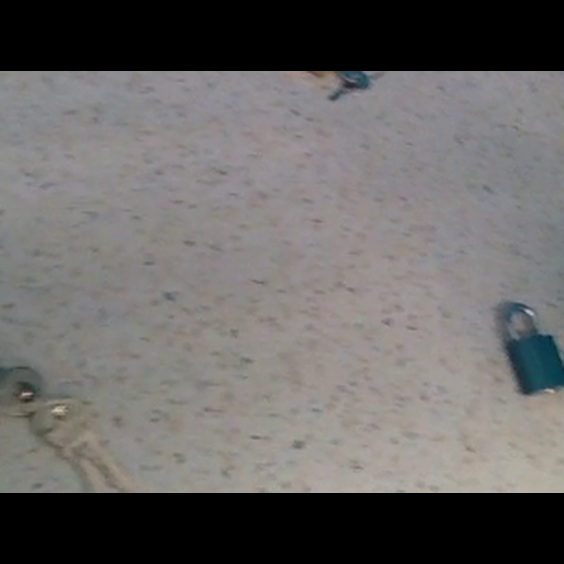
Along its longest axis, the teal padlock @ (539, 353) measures 4.3 cm.
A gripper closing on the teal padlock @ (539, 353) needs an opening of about 2.3 cm.
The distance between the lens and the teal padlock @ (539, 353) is 32.6 cm.
